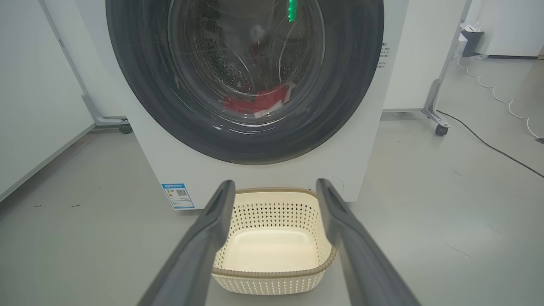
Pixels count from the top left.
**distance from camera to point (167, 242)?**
approximately 57.8 cm

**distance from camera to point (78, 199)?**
approximately 72.0 cm

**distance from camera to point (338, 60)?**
approximately 38.0 cm

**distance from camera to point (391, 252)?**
approximately 52.8 cm

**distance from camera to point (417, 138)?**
approximately 96.8 cm

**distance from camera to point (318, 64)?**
approximately 41.9 cm

